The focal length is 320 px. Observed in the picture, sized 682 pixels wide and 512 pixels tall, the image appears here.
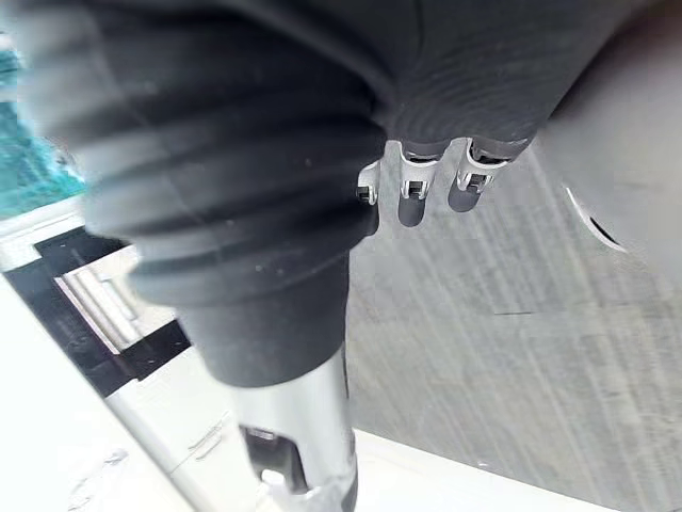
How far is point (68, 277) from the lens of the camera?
1.331 metres

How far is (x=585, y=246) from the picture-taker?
0.594 metres

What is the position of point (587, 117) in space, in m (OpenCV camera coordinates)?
(0.079, -0.047, 0.099)

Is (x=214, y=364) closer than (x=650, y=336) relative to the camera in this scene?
Yes

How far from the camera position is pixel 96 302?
136.8 cm

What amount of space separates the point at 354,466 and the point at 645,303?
75.7 centimetres

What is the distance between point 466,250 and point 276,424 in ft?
2.536

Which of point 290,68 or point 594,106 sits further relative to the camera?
point 594,106

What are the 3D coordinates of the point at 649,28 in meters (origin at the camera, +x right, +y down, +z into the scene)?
(0.077, -0.058, 0.074)

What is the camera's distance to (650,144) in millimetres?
86

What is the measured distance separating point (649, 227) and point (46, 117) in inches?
6.06

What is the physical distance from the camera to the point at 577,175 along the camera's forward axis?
0.393 feet

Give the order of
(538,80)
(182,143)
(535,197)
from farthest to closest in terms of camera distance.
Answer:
(535,197) → (538,80) → (182,143)

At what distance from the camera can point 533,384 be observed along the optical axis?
2.680ft

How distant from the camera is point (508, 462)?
978mm

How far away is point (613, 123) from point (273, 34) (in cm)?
10.2

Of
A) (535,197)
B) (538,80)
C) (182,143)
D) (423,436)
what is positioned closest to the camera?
(182,143)

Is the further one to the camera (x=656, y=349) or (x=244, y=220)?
(x=656, y=349)

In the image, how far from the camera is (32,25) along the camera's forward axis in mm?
38

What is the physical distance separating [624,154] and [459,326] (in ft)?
2.769

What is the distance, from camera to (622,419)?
712 mm

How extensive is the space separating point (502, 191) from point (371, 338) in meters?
0.660

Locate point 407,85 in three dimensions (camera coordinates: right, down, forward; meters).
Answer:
(0.016, -0.039, 0.068)
